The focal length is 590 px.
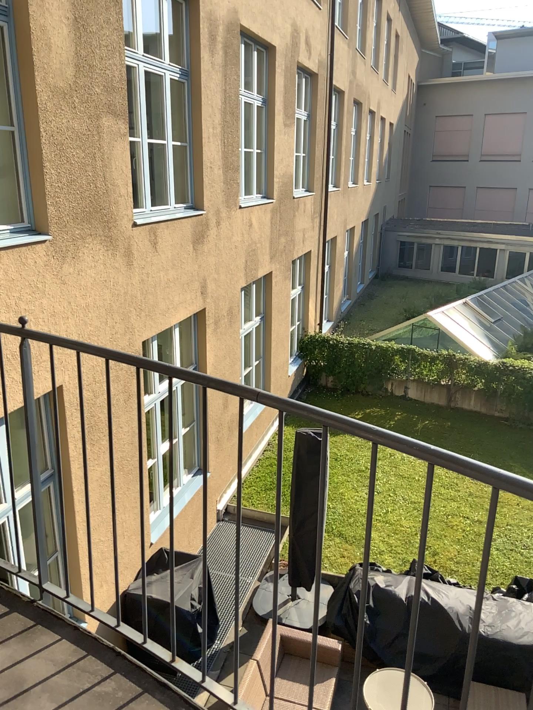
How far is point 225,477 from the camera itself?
5.03 ft

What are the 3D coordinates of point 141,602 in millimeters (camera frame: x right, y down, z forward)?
(-404, 799, 1893)

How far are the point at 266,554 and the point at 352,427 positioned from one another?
0.49 metres

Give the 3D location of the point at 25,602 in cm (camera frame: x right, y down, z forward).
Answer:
(-88, 90, 214)

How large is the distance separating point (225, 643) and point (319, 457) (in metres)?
0.70

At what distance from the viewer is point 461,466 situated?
1.02 meters

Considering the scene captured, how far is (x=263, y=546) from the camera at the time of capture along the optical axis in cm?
150

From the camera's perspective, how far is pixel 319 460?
135 centimetres

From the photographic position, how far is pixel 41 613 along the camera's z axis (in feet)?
6.85

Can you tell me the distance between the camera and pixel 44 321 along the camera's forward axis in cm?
493

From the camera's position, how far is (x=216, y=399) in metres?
1.51

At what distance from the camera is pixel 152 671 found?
1.85 m

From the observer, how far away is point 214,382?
5.02ft

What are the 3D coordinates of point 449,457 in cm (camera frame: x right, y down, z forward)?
(33, 19, 106)
